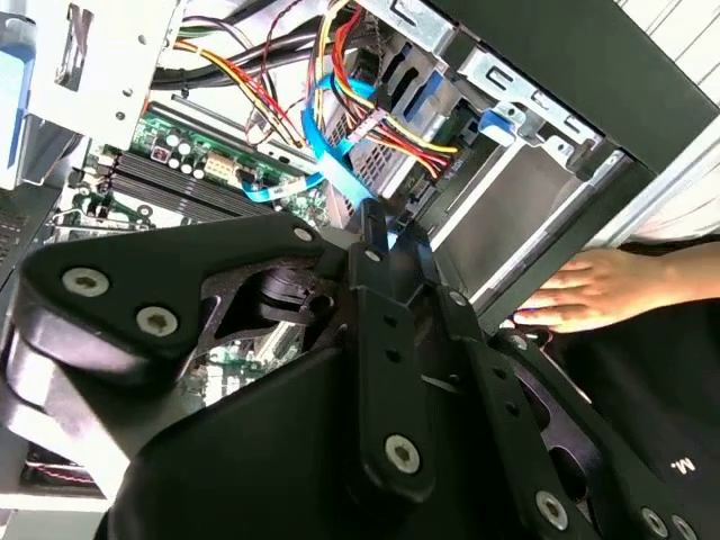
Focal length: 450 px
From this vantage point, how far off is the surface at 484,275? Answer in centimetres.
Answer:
28.7 cm
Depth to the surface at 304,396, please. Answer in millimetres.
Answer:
76 mm
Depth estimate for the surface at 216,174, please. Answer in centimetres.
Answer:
33.2 cm
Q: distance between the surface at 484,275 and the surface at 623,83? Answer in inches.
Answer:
5.3 in
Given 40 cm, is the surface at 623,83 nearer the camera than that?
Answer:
yep
